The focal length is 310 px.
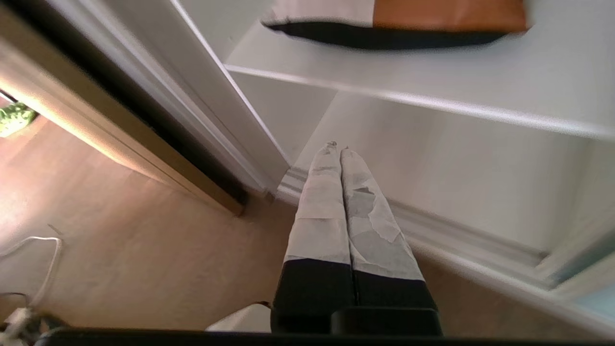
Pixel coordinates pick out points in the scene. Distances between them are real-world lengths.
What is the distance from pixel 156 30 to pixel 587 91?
656 mm

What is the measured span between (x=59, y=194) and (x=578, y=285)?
2.15 meters

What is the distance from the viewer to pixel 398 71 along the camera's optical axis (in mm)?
491

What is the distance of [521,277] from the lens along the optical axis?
2.192ft

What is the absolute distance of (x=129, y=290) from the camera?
3.796 feet

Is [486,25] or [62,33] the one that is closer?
[486,25]

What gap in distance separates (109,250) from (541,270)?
1499 mm

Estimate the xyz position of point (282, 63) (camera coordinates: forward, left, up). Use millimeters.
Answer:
(608, 57, 218)

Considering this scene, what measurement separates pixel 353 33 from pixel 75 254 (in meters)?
1.56

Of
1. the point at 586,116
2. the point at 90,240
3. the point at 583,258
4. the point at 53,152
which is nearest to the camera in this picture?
the point at 586,116

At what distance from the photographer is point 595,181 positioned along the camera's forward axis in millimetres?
589

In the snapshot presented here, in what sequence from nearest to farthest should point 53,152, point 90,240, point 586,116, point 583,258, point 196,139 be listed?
point 586,116
point 583,258
point 196,139
point 90,240
point 53,152

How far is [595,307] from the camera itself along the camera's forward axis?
0.60 m

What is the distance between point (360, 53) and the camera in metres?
0.54

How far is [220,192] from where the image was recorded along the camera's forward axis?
979mm

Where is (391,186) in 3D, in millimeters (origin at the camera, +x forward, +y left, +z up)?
(864, -225, -33)

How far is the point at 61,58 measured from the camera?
1.793 feet

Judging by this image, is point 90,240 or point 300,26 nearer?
point 300,26

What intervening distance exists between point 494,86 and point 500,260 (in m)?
0.45

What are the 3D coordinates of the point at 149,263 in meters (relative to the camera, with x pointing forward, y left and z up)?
(1.171, 0.614, -0.339)

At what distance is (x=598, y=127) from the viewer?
13.89 inches

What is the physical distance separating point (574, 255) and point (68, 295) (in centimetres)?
169.8

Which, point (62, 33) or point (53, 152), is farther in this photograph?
point (53, 152)
